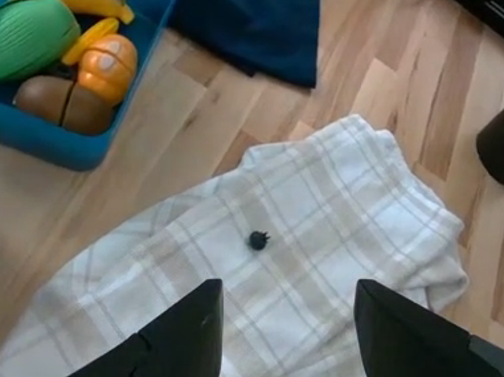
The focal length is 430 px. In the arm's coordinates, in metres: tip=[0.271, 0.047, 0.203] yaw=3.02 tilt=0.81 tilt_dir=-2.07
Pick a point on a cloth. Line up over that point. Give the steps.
Cloth: at (335, 237)
Spot straight below the gripper: (160, 367)
Offset right in the image ≈ 0.137 m
Offset up in the image ≈ 0.109 m
Image right, in the arm's axes = (cos(yaw), sin(yaw)) = (cos(3.02), sin(3.02)) = (-0.993, 0.121)
Image up, in the arm's axes = (-sin(yaw), cos(yaw)) = (-0.121, -0.993)
Move = offset right * image right + offset up * image up = 0.137 * (-0.993, 0.121) + 0.109 * (-0.121, -0.993) = (-0.149, -0.092) m
Target = tip + move = (0.271, 0.047) + (-0.149, -0.092) = (0.122, -0.045) m
Length of the move = sqrt((-0.149)^2 + (-0.092)^2) = 0.175 m
Lined up before moving (within 0.02 m)? 0.175 >= 0.02, so no
